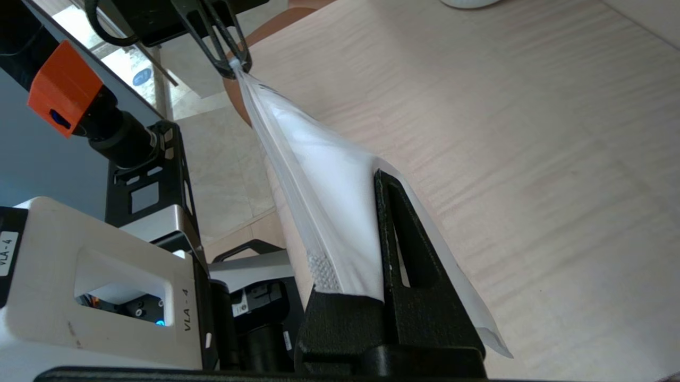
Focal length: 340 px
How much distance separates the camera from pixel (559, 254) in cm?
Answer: 22.1
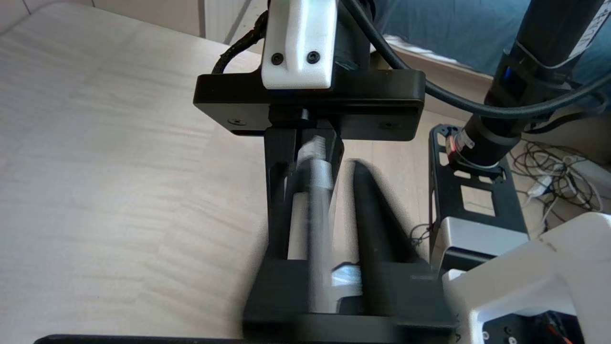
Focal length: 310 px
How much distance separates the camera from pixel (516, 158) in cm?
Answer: 156.0
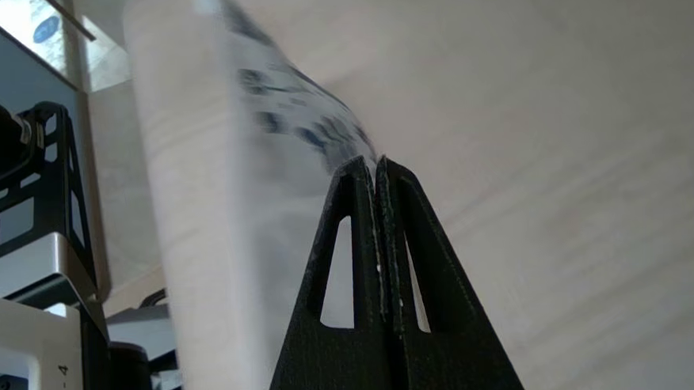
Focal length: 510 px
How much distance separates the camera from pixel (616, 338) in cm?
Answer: 18.7
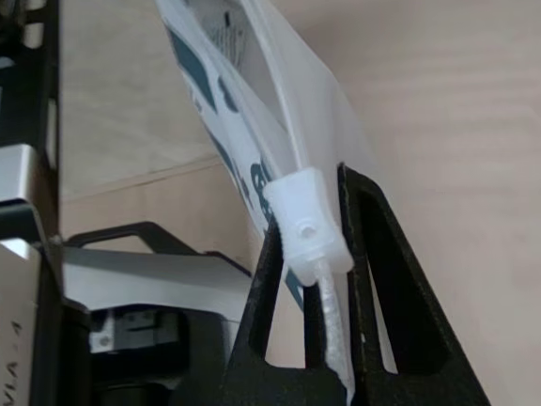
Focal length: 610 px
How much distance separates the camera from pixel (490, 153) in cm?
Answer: 24.9
